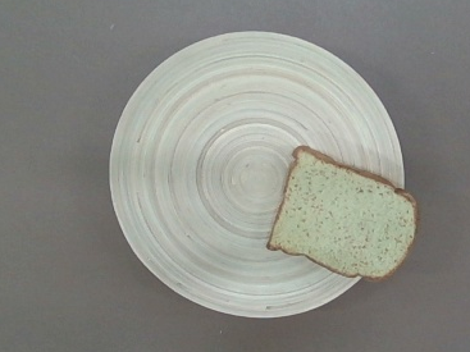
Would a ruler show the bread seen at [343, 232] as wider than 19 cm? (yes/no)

No.

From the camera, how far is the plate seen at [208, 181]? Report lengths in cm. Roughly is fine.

About 53 cm.

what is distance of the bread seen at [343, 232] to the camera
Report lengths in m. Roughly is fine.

About 0.51 m.

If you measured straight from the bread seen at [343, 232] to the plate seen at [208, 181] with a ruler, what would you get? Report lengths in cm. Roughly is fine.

About 15 cm.

